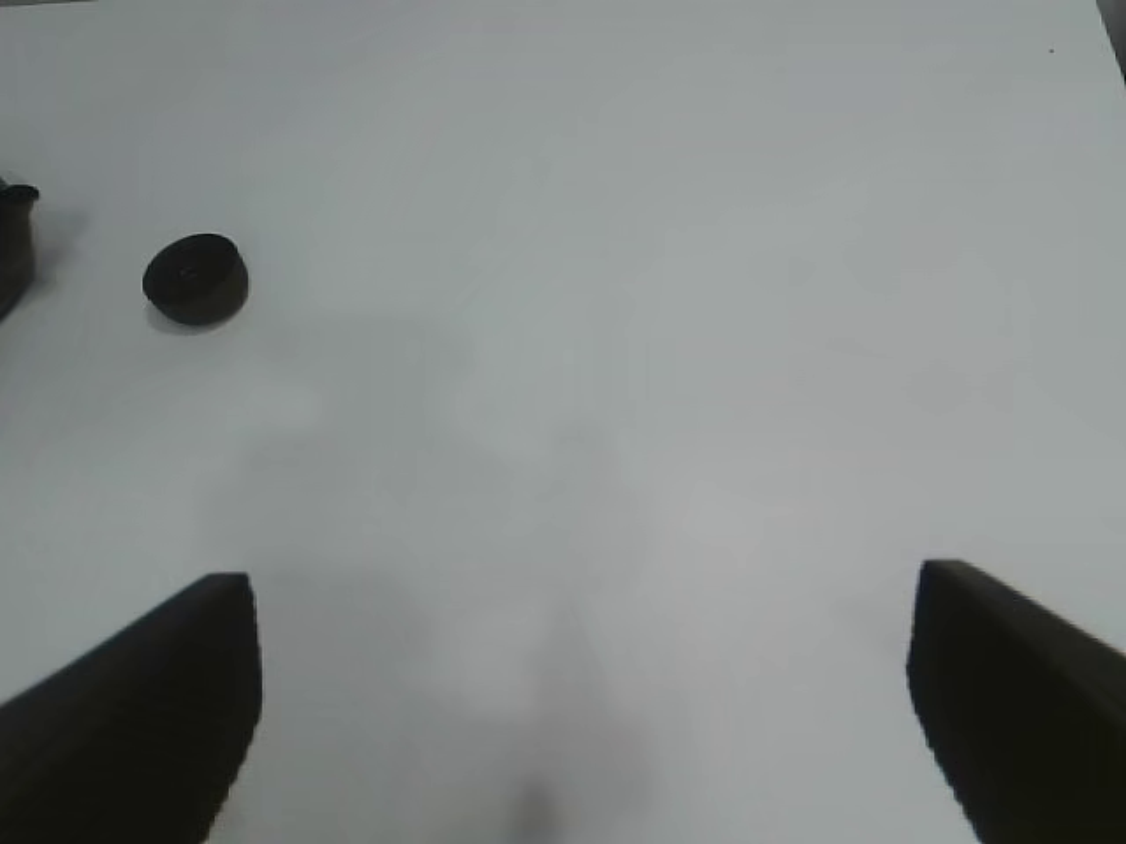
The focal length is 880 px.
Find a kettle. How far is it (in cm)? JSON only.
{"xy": [18, 197], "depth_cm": 41.8}
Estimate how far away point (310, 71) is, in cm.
54.0
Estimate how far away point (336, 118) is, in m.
0.514
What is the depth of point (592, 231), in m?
0.455
